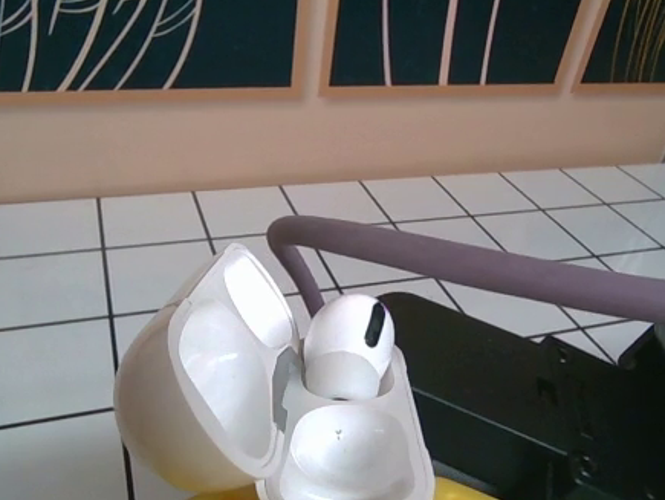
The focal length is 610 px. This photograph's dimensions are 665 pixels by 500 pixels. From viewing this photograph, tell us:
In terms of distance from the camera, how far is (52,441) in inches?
15.02

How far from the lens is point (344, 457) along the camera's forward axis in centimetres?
7.8

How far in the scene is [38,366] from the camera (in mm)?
434

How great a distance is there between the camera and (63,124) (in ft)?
1.951

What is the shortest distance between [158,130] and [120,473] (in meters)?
0.376

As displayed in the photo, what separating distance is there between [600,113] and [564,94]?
0.077 metres

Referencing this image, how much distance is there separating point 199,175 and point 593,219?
0.467 metres

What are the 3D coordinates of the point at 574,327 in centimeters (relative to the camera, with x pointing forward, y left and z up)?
(54.5, -21.9, -7.1)

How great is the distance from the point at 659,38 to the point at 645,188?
193mm

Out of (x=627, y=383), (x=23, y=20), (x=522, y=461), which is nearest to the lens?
(x=522, y=461)

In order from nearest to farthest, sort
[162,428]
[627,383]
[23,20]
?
1. [162,428]
2. [627,383]
3. [23,20]

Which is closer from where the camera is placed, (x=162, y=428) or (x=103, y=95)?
(x=162, y=428)

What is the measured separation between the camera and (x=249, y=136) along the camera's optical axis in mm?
673

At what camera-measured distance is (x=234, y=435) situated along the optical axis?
0.227 feet

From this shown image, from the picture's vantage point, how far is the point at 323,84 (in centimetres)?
67.1

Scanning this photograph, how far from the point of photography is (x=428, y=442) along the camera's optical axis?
0.135 meters

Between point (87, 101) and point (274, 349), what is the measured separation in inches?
22.45

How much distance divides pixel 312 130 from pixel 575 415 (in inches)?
22.96

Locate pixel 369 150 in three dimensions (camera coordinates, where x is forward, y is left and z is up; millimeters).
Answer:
(738, -44, 118)

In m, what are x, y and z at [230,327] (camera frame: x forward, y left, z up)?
(0.083, 0.014, -0.011)

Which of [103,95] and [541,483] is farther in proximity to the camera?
[103,95]

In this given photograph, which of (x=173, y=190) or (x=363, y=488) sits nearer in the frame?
(x=363, y=488)

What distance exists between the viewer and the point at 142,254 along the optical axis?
565mm
